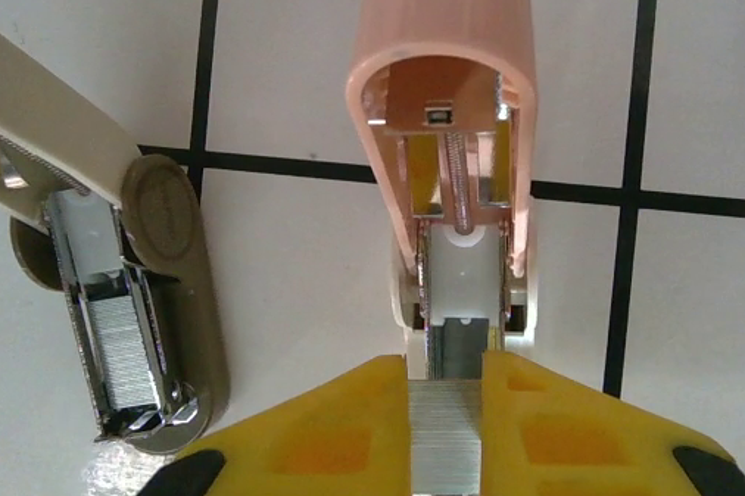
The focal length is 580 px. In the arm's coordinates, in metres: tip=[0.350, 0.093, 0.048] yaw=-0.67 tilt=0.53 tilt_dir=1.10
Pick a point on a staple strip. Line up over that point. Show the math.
Staple strip: pixel (446, 445)
Where the gripper would land: (446, 382)
Gap right in the image ~ 0.000 m
Gap up in the image ~ -0.010 m
Image right, in the arm's axes = (cos(yaw), sin(yaw)) = (cos(-0.67), sin(-0.67)) = (0.784, -0.621)
Image up, in the arm's axes = (-sin(yaw), cos(yaw)) = (0.621, 0.784)
Move = gap right * image right + gap up * image up = 0.000 * (0.784, -0.621) + (-0.010) * (0.621, 0.784) = (-0.006, -0.008) m
Goal = tip + move = (0.350, 0.093) + (-0.006, -0.008) = (0.344, 0.085) m
Distance to move = sqrt((-0.006)**2 + (-0.008)**2) = 0.010 m
Lined up already (within 0.02 m)? 0.010 < 0.02, so yes
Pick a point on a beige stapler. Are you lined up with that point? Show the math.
Beige stapler: pixel (122, 300)
Where the gripper would land: (446, 382)
Gap right in the image ~ -0.069 m
Gap up in the image ~ 0.011 m
Image right, in the arm's axes = (cos(yaw), sin(yaw)) = (cos(-0.67), sin(-0.67)) = (0.784, -0.621)
Image up, in the arm's axes = (-sin(yaw), cos(yaw)) = (0.621, 0.784)
Move = gap right * image right + gap up * image up = -0.069 * (0.784, -0.621) + 0.011 * (0.621, 0.784) = (-0.047, 0.051) m
Goal = tip + move = (0.350, 0.093) + (-0.047, 0.051) = (0.303, 0.144) m
Distance to move = sqrt((-0.047)**2 + 0.051**2) = 0.069 m
Lined up (within 0.02 m)? 0.069 >= 0.02, so no
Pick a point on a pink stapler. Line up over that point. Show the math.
Pink stapler: pixel (443, 94)
Where the gripper would land: (446, 382)
Gap right in the image ~ 0.003 m
Gap up in the image ~ 0.042 m
Image right, in the arm's axes = (cos(yaw), sin(yaw)) = (cos(-0.67), sin(-0.67)) = (0.784, -0.621)
Image up, in the arm's axes = (-sin(yaw), cos(yaw)) = (0.621, 0.784)
Move = gap right * image right + gap up * image up = 0.003 * (0.784, -0.621) + 0.042 * (0.621, 0.784) = (0.028, 0.031) m
Goal = tip + move = (0.350, 0.093) + (0.028, 0.031) = (0.378, 0.124) m
Distance to move = sqrt(0.028**2 + 0.031**2) = 0.042 m
Lined up already (within 0.02 m)? 0.042 >= 0.02, so no
